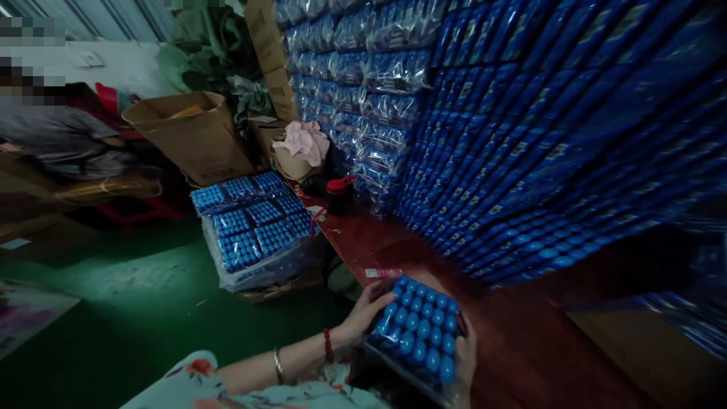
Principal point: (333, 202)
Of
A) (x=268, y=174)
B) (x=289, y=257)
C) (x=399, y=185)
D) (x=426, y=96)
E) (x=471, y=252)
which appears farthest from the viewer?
(x=268, y=174)

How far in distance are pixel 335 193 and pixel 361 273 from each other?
0.297 meters

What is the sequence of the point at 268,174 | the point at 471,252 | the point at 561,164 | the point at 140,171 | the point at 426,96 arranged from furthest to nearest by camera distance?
the point at 140,171
the point at 268,174
the point at 471,252
the point at 426,96
the point at 561,164

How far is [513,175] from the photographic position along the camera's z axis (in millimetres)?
282

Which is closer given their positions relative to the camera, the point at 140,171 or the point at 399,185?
the point at 399,185

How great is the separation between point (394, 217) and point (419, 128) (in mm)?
358

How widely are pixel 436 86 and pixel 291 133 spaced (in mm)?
443

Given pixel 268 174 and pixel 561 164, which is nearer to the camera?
pixel 561 164

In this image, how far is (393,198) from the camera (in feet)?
1.864

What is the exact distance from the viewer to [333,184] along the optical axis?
1.695 ft

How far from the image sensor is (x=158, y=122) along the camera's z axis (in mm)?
665

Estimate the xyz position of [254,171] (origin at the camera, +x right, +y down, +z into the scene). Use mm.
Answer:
(-443, -234, 1003)

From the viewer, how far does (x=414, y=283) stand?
378mm

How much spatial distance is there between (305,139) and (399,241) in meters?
0.521

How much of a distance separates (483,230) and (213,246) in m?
0.858

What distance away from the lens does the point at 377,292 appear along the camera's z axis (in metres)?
0.413

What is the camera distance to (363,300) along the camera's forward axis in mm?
350

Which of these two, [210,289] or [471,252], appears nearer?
[471,252]

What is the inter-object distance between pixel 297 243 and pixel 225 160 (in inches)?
25.56

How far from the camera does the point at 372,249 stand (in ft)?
1.705

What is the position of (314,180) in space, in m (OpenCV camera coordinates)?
(-0.068, -0.108, 0.650)

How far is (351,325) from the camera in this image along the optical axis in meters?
0.306

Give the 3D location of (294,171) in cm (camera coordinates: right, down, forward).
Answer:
(-15.6, -17.1, 72.0)
